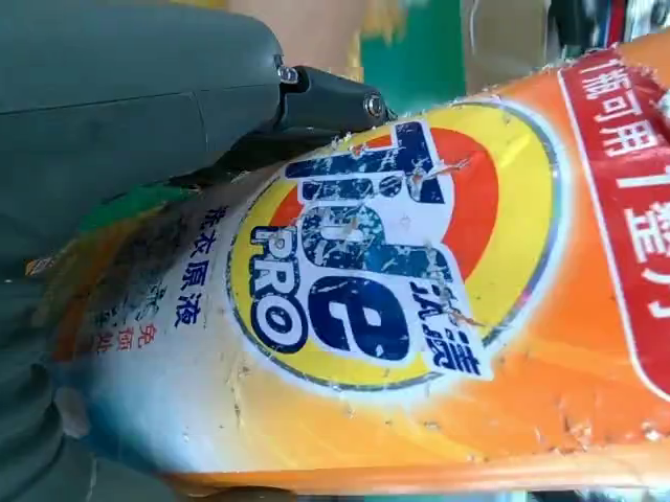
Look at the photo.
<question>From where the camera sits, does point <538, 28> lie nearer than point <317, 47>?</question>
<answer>No.</answer>
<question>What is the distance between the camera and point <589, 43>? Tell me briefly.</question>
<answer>Somewhere near 0.668 m.</answer>
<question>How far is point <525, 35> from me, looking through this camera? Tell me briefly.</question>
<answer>Estimated at 0.669 m.</answer>
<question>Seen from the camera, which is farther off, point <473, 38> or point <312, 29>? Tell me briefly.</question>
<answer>Farther: point <473, 38></answer>
